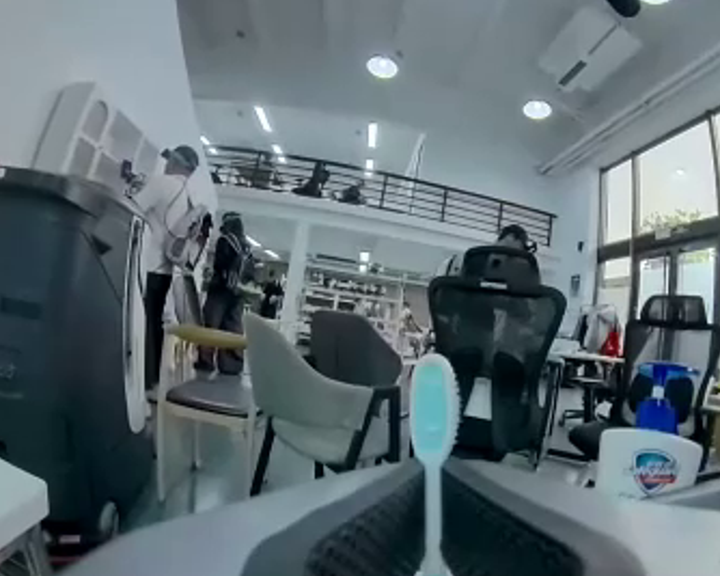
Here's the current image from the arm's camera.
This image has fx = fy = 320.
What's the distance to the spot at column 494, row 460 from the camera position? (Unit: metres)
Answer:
1.06
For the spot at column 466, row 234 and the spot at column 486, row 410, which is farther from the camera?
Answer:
spot at column 466, row 234
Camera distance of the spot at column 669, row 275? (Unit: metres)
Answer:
3.17
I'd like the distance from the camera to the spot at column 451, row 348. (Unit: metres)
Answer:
1.23
